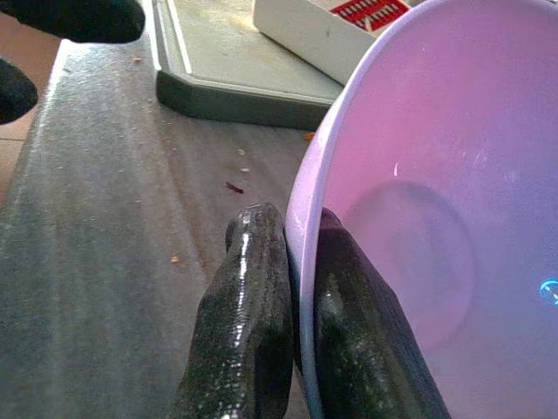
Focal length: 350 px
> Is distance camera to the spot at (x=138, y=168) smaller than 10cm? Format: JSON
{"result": false}
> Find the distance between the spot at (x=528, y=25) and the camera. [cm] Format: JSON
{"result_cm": 10.0}
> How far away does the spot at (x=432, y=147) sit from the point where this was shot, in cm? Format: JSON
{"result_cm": 13.7}
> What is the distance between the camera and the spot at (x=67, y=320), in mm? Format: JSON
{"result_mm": 118}
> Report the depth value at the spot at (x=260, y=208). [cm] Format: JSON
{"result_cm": 8.5}
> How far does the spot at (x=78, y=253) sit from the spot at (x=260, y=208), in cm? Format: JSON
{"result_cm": 9.3}
